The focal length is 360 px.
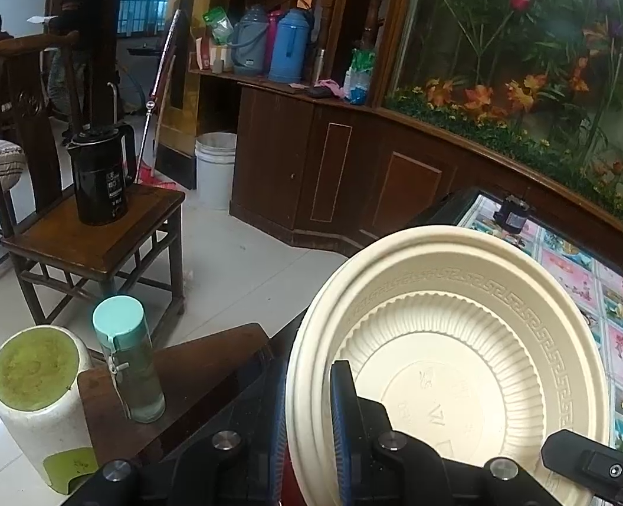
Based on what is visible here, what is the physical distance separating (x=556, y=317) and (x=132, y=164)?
1039 millimetres

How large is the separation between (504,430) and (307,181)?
1.47 metres

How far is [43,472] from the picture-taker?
54.7cm

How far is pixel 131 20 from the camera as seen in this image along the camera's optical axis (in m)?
3.12

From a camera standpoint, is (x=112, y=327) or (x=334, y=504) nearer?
(x=334, y=504)

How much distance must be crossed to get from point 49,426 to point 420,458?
717 mm

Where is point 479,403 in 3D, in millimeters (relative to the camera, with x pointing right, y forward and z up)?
(77, 143, -67)

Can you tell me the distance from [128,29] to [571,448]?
4568 millimetres

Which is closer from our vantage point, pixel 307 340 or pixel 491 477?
pixel 491 477

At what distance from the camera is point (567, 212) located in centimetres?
109.7

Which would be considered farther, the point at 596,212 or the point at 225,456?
the point at 596,212

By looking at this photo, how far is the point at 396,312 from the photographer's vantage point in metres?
0.15

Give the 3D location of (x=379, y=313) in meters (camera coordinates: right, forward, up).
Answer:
(0.028, 0.149, -0.025)

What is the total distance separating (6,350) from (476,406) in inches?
33.09

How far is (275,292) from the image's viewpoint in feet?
4.68

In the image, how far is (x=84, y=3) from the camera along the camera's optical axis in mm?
2239

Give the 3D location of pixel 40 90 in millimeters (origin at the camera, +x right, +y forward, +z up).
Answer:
(-728, 710, 456)

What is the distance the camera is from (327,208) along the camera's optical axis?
163.0cm

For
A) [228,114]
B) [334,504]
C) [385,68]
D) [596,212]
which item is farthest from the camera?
[228,114]

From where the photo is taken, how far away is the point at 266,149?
157.0 cm

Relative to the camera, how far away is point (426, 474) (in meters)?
0.06

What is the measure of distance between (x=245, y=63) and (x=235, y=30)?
176mm

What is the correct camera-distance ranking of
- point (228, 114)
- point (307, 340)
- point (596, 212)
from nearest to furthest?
point (307, 340) < point (596, 212) < point (228, 114)
